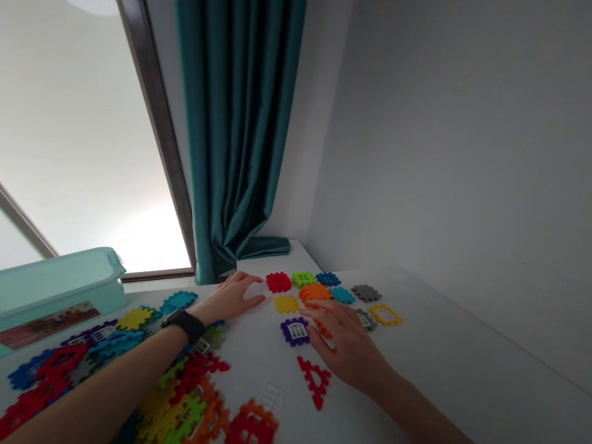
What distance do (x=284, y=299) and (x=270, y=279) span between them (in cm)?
6.7

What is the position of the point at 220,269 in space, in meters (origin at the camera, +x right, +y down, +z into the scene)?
(-0.437, 0.363, 1.050)

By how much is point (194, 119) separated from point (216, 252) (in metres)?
0.783

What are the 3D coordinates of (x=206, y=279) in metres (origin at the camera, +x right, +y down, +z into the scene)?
(-0.515, 0.442, 1.042)

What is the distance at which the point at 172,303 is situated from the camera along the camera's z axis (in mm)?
381

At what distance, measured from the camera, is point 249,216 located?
3.416ft

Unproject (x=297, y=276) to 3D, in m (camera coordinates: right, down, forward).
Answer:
(0.000, 0.189, 0.506)

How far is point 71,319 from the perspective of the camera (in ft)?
0.981

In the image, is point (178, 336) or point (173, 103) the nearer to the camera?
point (178, 336)

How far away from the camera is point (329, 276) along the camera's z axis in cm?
54.5

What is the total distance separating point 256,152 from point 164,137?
402 millimetres

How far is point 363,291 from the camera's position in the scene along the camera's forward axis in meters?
0.504

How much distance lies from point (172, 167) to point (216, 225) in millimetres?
396

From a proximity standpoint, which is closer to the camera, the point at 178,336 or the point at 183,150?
the point at 178,336

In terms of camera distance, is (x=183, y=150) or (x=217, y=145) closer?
(x=217, y=145)

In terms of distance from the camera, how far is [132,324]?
1.057 feet

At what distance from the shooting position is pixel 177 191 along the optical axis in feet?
2.813

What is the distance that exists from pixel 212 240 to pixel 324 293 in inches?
27.39

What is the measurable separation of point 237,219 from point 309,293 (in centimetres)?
56.1

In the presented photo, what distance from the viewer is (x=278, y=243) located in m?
1.074

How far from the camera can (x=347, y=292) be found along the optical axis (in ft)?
1.633
